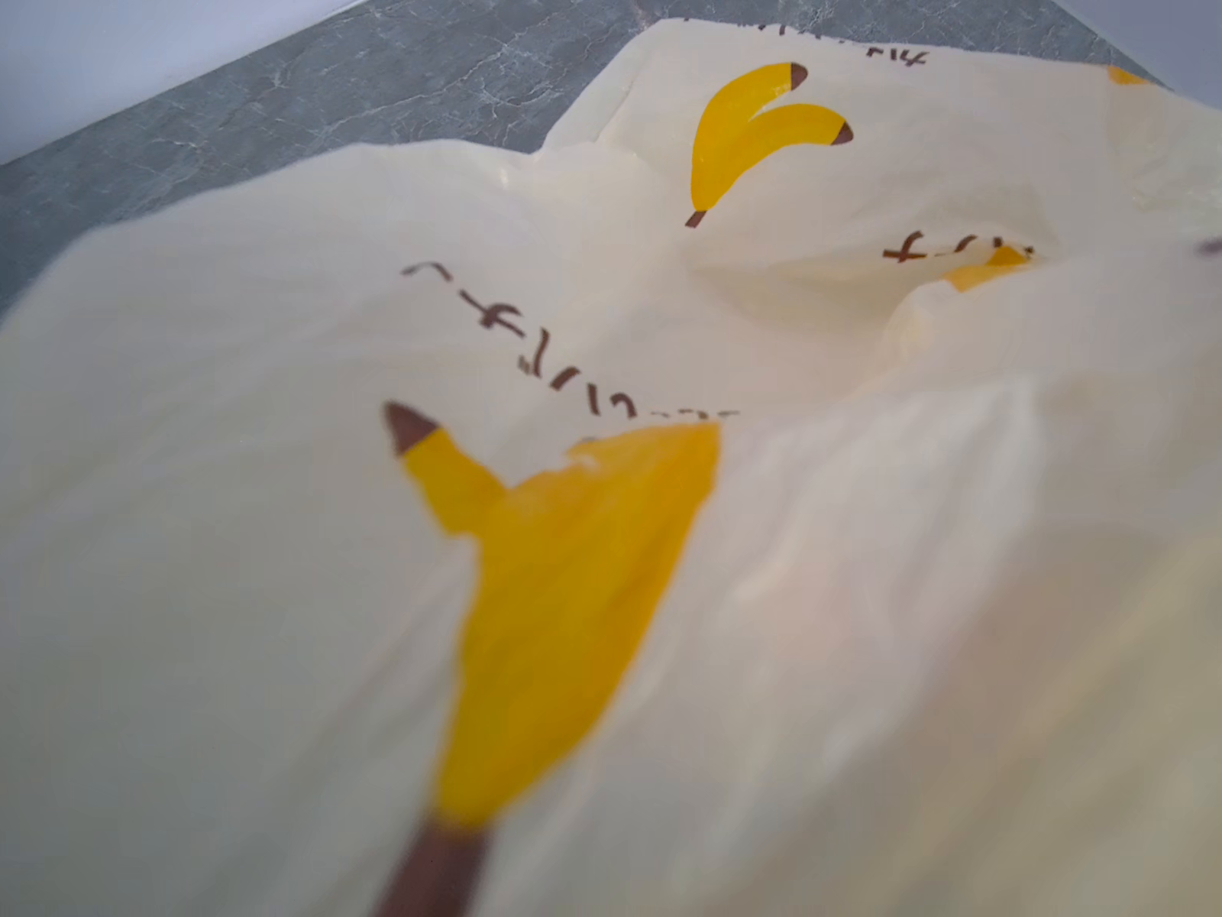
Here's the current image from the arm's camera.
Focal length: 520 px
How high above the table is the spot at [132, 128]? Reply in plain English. The spot at [132, 128] is 0 inches above the table.
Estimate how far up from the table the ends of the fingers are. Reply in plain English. To bring its tips level with the table, the hand must descend 4 inches.
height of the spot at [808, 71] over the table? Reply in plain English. Measured up from the table, the spot at [808, 71] is at 4 inches.
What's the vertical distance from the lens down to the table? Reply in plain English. The camera is 8 inches above the table.
